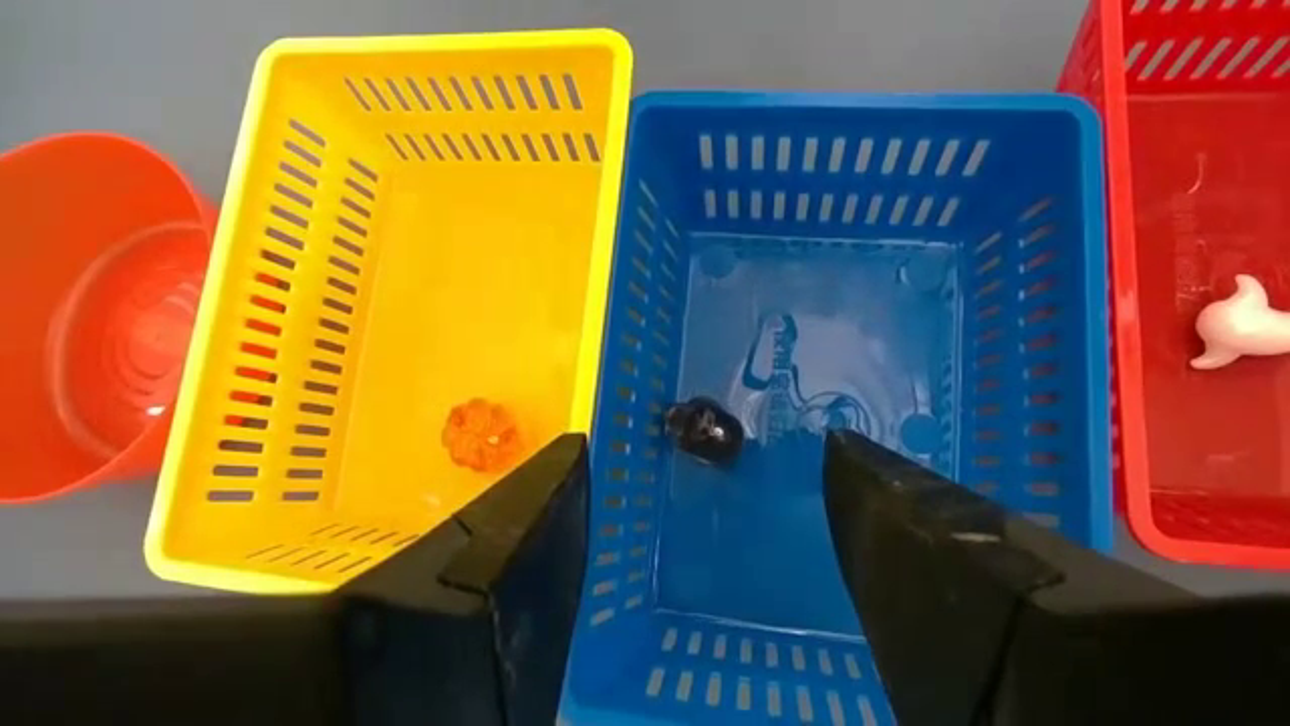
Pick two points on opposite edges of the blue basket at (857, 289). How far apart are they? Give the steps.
Real size: about 11.0 cm
Edge pixels: (597, 407), (1107, 411)
Size in the image = sqrt((1107 - 597)^2 + (411 - 407)^2) = 510 px
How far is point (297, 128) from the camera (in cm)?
20.2
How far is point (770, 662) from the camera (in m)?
0.17
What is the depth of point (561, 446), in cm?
10.0
